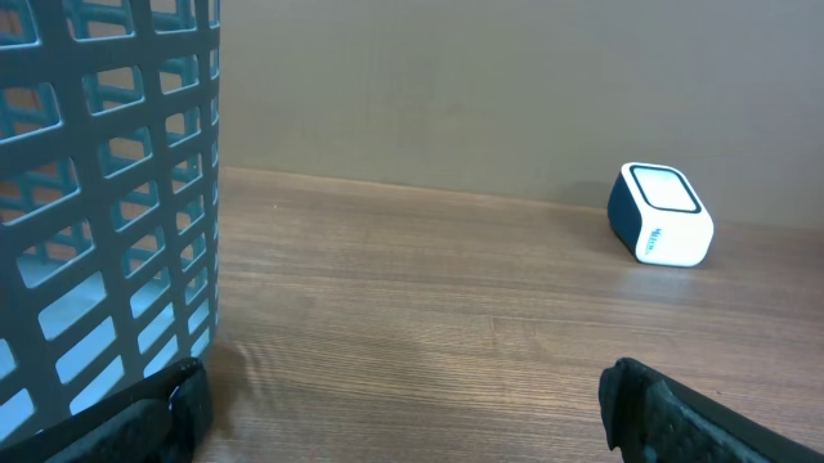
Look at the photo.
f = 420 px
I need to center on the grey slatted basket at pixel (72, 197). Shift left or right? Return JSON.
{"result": "left"}
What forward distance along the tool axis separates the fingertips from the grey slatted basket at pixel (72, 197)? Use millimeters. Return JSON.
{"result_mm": 55}
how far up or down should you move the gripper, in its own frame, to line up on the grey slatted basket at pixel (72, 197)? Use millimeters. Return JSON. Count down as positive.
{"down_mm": -23}
